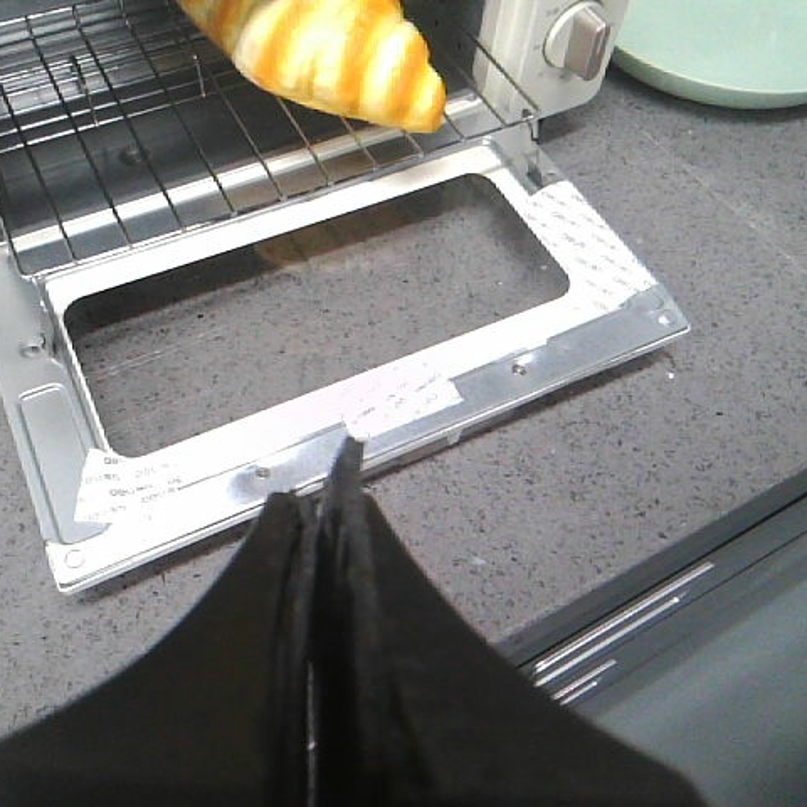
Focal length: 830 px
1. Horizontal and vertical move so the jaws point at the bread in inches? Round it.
right: 0 in and up: 3 in
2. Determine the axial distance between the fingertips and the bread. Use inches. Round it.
approximately 11 in
